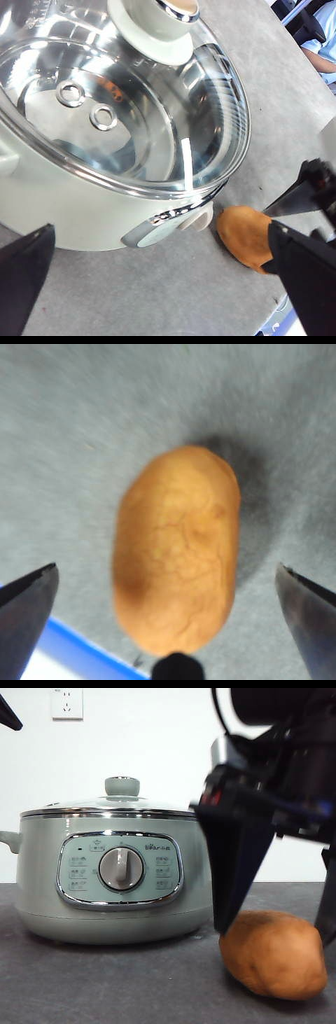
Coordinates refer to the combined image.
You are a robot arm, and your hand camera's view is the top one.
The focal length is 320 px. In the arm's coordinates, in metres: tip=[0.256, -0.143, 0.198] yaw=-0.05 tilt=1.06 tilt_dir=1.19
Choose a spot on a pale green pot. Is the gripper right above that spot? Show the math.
Pale green pot: at (38, 203)
Where the gripper would land: (47, 323)
Gap right in the picture ≈ -0.039 m
Gap up in the picture ≈ 0.056 m
Picture right, in the arm's axes = (cos(yaw), sin(yaw)) = (cos(-0.05), sin(-0.05)) = (0.999, -0.050)
Picture up, in the arm's axes = (-sin(yaw), cos(yaw)) = (0.050, 0.999)
Move = gap right × picture right + gap up × picture up = -0.039 × (0.999, -0.050) + 0.056 × (0.050, 0.999) = (-0.036, 0.058) m
Goal = tip + move = (0.256, -0.143) + (-0.036, 0.058) = (0.220, -0.085) m
Distance to move = √((-0.036)² + 0.058²) = 0.068 m
Lined up (within 0.02 m)? 0.068 ≥ 0.02, so no
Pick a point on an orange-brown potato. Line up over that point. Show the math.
Orange-brown potato: at (243, 237)
Where the gripper would land: (47, 323)
Gap right in the picture ≈ 0.193 m
Gap up in the picture ≈ 0.100 m
Picture right, in the arm's axes = (cos(yaw), sin(yaw)) = (cos(-0.05), sin(-0.05)) = (0.999, -0.050)
Picture up, in the arm's axes = (-sin(yaw), cos(yaw)) = (0.050, 0.999)
Move = gap right × picture right + gap up × picture up = 0.193 × (0.999, -0.050) + 0.100 × (0.050, 0.999) = (0.198, 0.090) m
Goal = tip + move = (0.256, -0.143) + (0.198, 0.090) = (0.454, -0.053) m
Distance to move = √(0.198² + 0.090²) = 0.217 m
Lined up before moving (within 0.02 m)? 0.217 ≥ 0.02, so no
